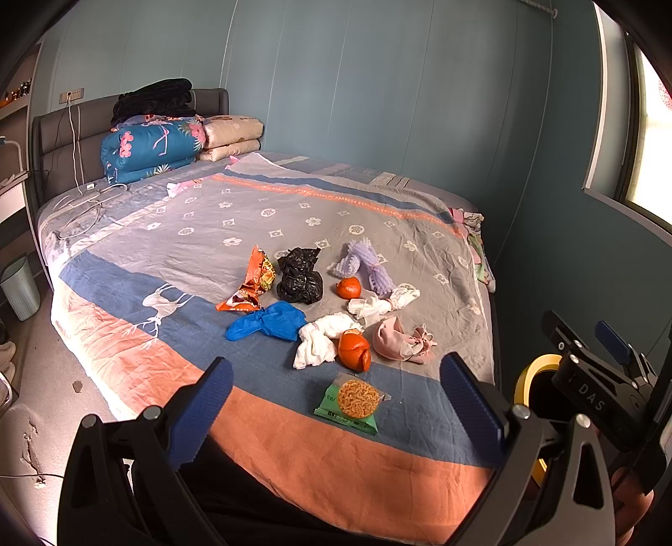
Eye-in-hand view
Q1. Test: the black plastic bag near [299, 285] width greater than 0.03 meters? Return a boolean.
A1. true

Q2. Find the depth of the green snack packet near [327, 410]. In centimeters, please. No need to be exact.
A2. about 27 centimeters

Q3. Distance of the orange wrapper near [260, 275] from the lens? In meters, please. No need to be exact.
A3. about 0.45 meters

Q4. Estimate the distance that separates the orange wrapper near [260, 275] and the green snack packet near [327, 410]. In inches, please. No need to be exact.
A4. about 11 inches

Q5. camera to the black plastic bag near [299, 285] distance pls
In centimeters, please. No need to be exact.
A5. about 45 centimeters

